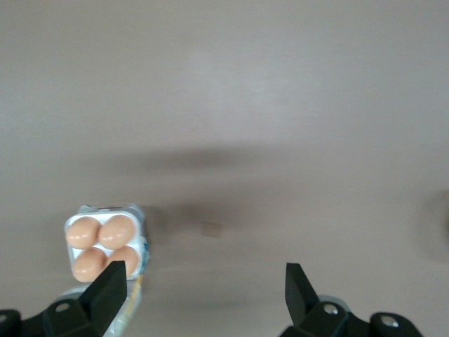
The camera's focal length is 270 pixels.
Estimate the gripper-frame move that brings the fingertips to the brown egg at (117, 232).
Left: 13.0cm, down: 4.4cm and forward: 18.8cm
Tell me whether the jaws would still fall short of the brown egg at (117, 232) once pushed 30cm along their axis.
No
